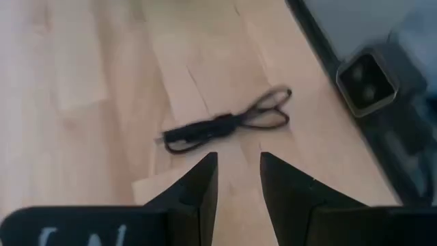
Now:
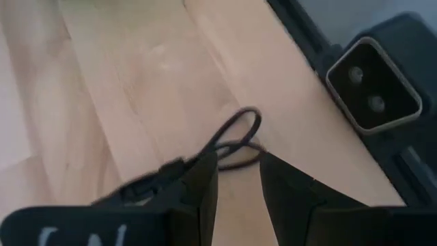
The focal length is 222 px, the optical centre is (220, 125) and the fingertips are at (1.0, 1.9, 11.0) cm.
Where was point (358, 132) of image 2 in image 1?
[354, 116]
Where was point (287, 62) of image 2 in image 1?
[308, 64]
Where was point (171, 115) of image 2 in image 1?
[221, 85]
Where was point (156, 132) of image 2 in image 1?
[207, 95]
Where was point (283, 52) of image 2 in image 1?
[306, 57]
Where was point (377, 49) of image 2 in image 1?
[374, 57]
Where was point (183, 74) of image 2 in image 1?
[232, 59]
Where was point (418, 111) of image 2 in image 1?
[394, 93]
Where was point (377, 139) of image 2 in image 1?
[366, 119]
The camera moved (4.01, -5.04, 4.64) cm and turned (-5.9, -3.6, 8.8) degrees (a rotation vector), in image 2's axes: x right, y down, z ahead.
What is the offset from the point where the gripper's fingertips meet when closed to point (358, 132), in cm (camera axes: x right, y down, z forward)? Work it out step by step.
In image 1: (354, 116)
Lens distortion: small
With the camera's turn undone = (354, 116) rotated by (5.9, 3.6, -8.8) degrees = (371, 69)
Parallax in y = 69 − 132 = -63 px
Pixels from centre = 69 − 125 = -56 px
Depth = (focal length × move down − pixels from centre × move ahead) ÷ parallax = (222 × (-5.04) − (-56) × 4.64) ÷ (-63) = (-1118.88 − (-259.84)) ÷ (-63) = -859.04 ÷ (-63) = 13.6 cm
Right of the camera = (x − centre x) × depth ÷ focal length = (358 − 220) × 13.6 ÷ 222 = 8.5 cm
Down from the camera = (y − centre y) × depth ÷ focal length = (132 − 125) × 13.6 ÷ 222 = 0.4 cm
From the fingertips = (right, down, depth) − fingertips = (8.5, 0.4, 13.6) − (1.0, 1.9, 11.0) = (7.5, -1.5, 2.6) cm
Between the fingers? no
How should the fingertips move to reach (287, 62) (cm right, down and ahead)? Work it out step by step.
In image 1: (308, 64)
Lens distortion: small
With the camera's turn undone = (308, 64) rotated by (5.9, 3.6, -8.8) degrees = (315, 22)
Parallax in y = 22 − 62 = -40 px
Pixels from centre = 22 − 125 = -103 px
Depth = (focal length × move down − pixels from centre × move ahead) ÷ parallax = (222 × (-5.04) − (-103) × 4.64) ÷ (-40) = (-1118.88 − (-477.92)) ÷ (-40) = -640.96 ÷ (-40) = 16.0 cm
Right of the camera = (x − centre x) × depth ÷ focal length = (287 − 220) × 16.0 ÷ 222 = 4.8 cm
Down from the camera = (y − centre y) × depth ÷ focal length = (62 − 125) × 16.0 ÷ 222 = -4.5 cm
From the fingertips = (right, down, depth) − fingertips = (4.8, -4.5, 16.0) − (1.0, 1.9, 11.0) = (3.8, -6.4, 5.0) cm
Between the fingers? no
